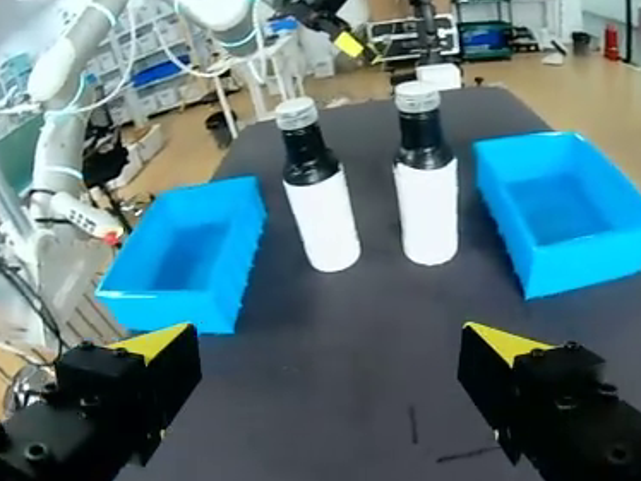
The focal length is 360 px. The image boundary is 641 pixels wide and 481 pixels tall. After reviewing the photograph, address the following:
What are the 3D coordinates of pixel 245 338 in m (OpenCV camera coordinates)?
(-0.081, 0.106, 0.377)

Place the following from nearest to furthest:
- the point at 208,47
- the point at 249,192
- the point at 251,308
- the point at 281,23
the point at 251,308, the point at 249,192, the point at 281,23, the point at 208,47

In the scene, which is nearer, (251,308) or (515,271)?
(515,271)

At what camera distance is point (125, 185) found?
2.794 meters

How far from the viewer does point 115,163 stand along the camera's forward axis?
6.067ft

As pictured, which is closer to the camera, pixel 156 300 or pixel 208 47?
pixel 156 300

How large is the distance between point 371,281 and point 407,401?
150 millimetres

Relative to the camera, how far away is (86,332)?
617 millimetres

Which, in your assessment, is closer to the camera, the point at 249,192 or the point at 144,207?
the point at 249,192

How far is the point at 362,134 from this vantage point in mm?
711

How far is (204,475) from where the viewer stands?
0.265m

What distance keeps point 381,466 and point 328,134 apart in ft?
2.114

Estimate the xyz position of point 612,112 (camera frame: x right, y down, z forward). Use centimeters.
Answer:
(221.7, -92.3, 196.2)

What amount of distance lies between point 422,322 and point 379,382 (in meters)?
0.076

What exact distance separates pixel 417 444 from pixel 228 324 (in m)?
0.226

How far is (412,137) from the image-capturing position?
1.046 feet

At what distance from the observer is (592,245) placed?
0.880 feet

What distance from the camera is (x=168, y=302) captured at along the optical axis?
0.352 metres

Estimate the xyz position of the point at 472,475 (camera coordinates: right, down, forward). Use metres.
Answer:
(0.112, 0.187, 0.221)

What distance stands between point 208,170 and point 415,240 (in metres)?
2.435

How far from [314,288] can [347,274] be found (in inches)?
1.61

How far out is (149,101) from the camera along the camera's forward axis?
13.562 ft

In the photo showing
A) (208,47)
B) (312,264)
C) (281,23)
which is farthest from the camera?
(208,47)
